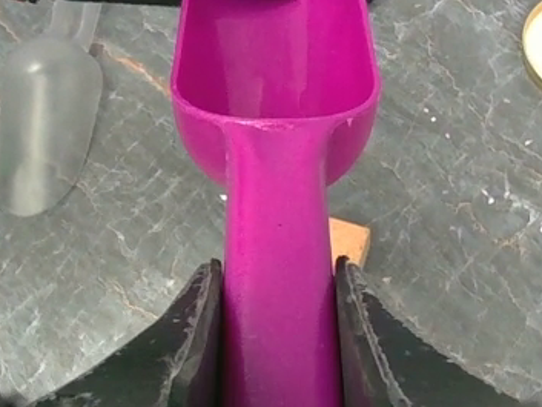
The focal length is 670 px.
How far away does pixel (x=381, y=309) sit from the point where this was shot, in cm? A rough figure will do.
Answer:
11 cm
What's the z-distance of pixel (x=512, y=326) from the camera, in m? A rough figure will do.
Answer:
0.34 m
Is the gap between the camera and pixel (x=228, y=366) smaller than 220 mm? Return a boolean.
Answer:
True
